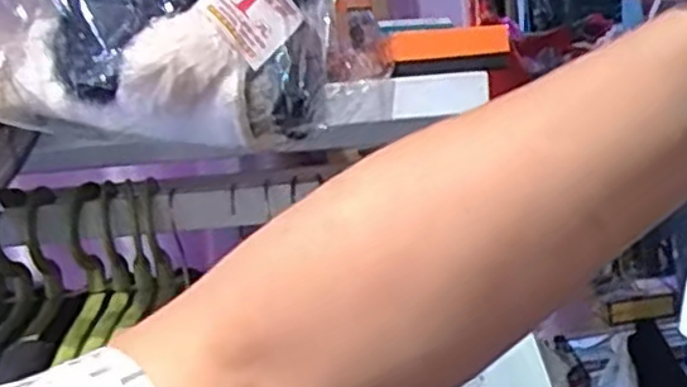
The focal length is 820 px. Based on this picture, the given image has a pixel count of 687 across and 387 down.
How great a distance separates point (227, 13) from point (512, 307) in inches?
11.07

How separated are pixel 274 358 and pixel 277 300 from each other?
2.0 centimetres

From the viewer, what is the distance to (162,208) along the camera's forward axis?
2.041 ft

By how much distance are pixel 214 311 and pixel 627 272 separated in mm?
2170

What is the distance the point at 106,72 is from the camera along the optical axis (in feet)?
1.54

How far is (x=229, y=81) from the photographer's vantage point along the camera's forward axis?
0.48 m

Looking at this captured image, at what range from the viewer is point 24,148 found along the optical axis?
544 millimetres

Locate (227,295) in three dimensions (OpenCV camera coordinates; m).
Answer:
(-0.040, 0.036, 0.299)

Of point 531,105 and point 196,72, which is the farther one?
point 196,72

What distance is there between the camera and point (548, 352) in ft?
7.52

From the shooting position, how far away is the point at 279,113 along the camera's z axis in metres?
0.49

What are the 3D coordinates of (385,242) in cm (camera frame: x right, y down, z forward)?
(1.4, 1.6, 27.5)

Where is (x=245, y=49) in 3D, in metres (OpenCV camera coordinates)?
(-0.058, -0.087, 0.502)

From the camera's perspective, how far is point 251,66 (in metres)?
0.50

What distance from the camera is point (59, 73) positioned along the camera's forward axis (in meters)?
0.47

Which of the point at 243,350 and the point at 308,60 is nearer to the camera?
the point at 243,350

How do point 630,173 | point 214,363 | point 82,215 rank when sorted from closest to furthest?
point 630,173, point 214,363, point 82,215

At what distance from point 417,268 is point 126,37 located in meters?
0.26

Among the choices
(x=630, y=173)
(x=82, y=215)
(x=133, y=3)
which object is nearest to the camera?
(x=630, y=173)

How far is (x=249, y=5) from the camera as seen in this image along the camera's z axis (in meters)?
0.50

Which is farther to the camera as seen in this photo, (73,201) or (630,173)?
(73,201)

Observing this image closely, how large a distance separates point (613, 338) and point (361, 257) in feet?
7.38

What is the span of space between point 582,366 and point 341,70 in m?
1.96
